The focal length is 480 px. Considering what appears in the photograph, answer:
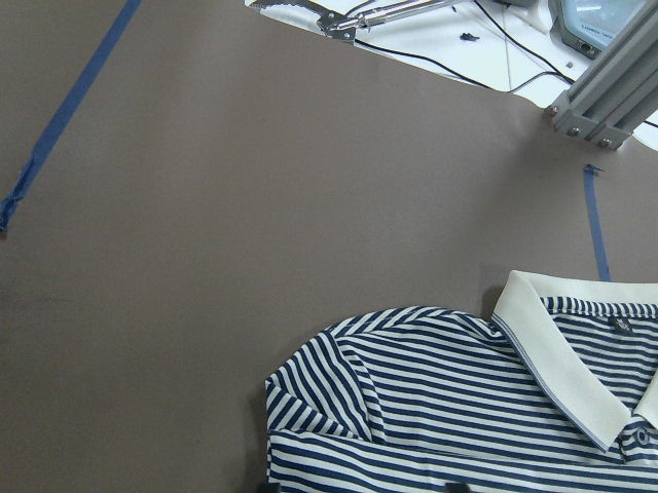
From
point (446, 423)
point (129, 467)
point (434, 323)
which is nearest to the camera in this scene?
point (129, 467)

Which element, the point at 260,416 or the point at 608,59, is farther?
the point at 608,59

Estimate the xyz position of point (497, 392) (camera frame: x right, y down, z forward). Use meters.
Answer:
(0.101, 0.087, 0.288)

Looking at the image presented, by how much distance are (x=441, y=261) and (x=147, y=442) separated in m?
0.210

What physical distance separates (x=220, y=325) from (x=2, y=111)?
0.628ft

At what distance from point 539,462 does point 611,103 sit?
298mm

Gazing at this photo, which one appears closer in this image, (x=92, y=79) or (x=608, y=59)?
(x=92, y=79)

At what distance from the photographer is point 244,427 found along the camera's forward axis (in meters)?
0.243

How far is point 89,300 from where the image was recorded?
0.252m

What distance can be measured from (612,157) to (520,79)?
0.260m

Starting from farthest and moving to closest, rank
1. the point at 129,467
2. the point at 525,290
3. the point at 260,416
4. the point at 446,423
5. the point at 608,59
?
the point at 608,59, the point at 525,290, the point at 446,423, the point at 260,416, the point at 129,467

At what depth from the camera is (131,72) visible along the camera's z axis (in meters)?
0.335

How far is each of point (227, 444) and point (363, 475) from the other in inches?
2.71

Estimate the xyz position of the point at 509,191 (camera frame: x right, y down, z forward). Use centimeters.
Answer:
(14.3, -4.6, 38.0)

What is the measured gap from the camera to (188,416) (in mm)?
238

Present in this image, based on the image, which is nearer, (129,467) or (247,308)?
(129,467)

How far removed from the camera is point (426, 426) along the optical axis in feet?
0.871

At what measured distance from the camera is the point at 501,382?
0.959 feet

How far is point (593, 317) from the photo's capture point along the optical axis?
334 mm

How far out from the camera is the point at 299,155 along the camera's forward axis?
1.113ft

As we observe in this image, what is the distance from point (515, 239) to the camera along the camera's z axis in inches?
14.09

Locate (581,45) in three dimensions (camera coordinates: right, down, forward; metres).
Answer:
(0.379, -0.307, 0.717)

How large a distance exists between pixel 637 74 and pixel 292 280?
318 mm
